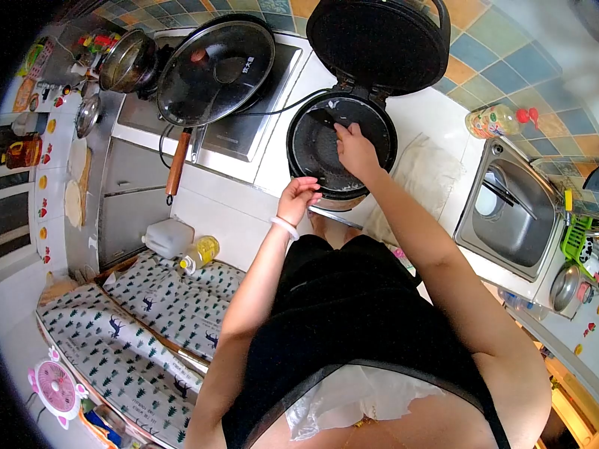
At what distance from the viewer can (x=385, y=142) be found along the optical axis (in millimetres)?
532

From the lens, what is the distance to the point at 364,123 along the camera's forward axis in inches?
21.06

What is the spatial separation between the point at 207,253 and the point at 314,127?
1.004 metres

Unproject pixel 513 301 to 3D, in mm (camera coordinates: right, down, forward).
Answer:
(1454, 533, 997)

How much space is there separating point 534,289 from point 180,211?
1981 millimetres

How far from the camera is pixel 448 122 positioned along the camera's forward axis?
542 mm

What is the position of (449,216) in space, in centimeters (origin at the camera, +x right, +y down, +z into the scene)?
(44.0, -2.6, 57.8)

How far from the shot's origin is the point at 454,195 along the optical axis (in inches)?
22.32

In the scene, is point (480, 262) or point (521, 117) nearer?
point (521, 117)

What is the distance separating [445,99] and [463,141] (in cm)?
14.3

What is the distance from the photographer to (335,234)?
4.120 feet

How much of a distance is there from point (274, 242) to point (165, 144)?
55.2 cm

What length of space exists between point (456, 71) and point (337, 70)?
300 mm

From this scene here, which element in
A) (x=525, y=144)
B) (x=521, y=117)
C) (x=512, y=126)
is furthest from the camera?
(x=525, y=144)

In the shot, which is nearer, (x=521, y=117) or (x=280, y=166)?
(x=521, y=117)

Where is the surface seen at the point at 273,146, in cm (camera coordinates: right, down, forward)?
(-7.6, -21.6, 61.7)

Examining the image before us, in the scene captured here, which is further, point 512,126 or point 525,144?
point 525,144

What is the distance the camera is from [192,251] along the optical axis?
1177 mm

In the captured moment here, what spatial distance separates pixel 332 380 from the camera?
0.556 ft

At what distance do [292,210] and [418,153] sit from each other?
1.308ft

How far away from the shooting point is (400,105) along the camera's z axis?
593 millimetres

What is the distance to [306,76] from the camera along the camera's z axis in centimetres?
56.7

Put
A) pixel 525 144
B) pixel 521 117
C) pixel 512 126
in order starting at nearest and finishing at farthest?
pixel 521 117 < pixel 512 126 < pixel 525 144
